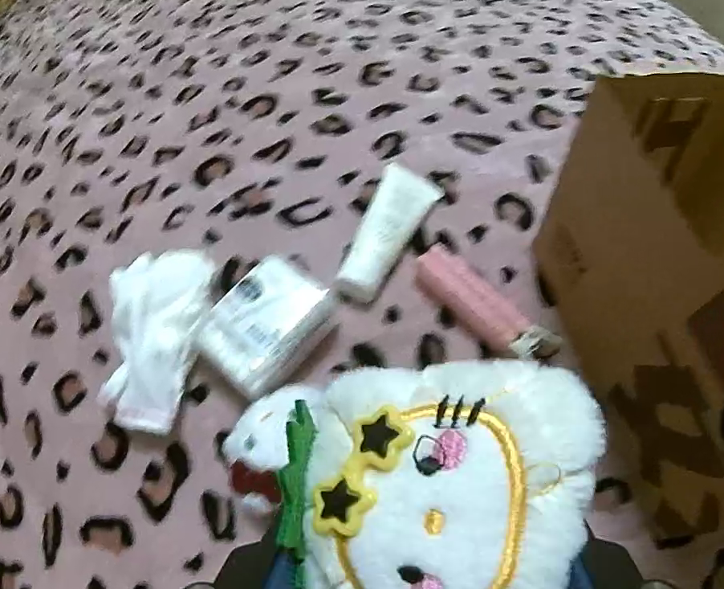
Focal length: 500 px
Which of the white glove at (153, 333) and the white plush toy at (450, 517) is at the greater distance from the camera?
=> The white glove
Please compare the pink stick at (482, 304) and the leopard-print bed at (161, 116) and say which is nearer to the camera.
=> The pink stick
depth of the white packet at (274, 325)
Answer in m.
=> Approximately 0.293m
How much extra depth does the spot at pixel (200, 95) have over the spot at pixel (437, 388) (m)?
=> Approximately 0.384m
